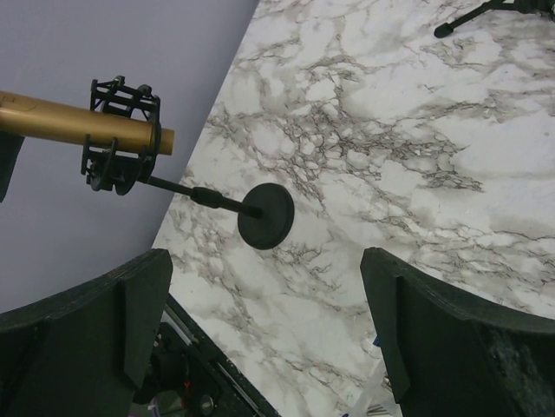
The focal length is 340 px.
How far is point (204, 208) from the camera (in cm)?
66.9
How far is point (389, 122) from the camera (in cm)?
46.4
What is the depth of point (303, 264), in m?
0.499
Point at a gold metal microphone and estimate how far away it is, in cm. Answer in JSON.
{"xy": [26, 116], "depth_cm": 27.2}
